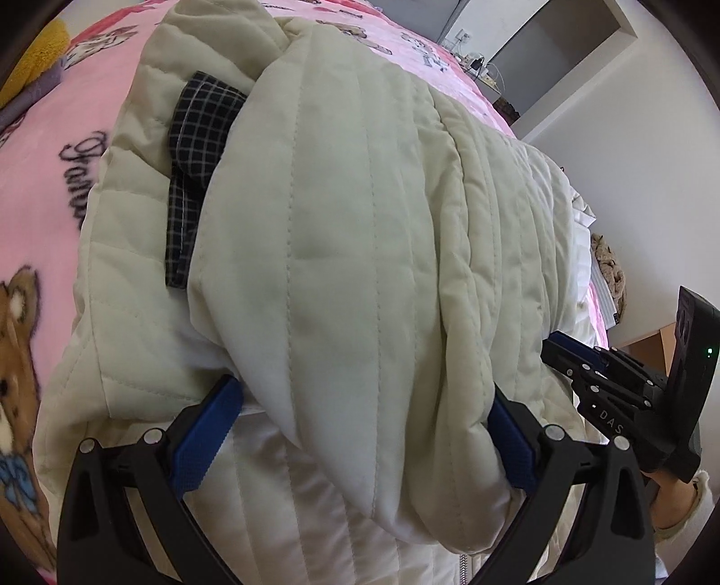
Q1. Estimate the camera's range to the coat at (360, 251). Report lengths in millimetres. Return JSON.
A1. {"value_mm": 82}

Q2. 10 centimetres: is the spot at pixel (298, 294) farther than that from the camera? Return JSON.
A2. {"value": false}

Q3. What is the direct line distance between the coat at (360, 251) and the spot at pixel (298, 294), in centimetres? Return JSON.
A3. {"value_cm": 2.2}

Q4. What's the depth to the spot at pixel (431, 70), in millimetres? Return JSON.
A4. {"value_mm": 500}

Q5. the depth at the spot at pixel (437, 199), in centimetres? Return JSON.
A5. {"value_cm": 11.1}

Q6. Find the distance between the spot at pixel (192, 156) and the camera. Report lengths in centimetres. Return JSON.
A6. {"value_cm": 9.4}

